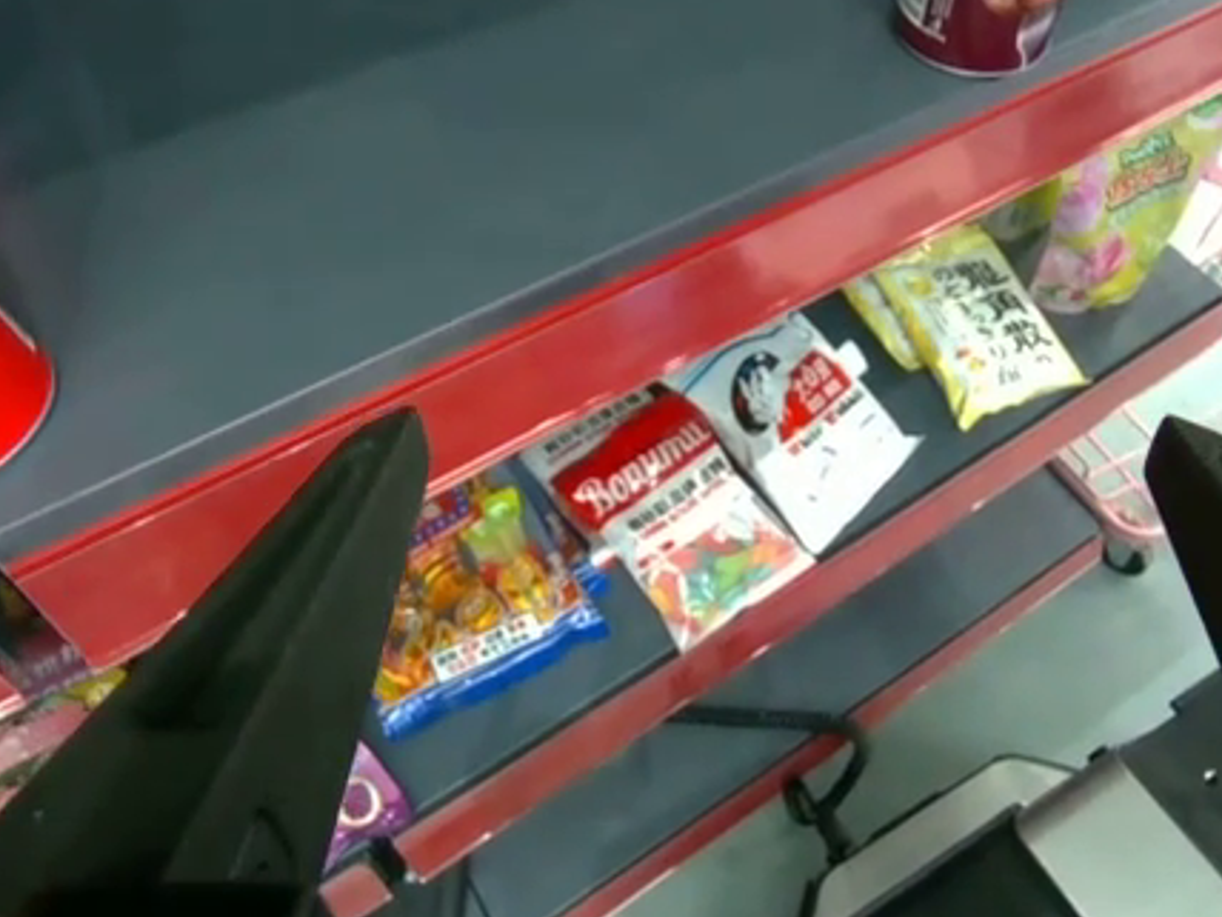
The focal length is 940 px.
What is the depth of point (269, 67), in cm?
36.6
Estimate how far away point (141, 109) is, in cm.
35.0
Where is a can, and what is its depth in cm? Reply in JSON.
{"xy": [975, 1], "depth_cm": 35.6}
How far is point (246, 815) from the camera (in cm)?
7.7
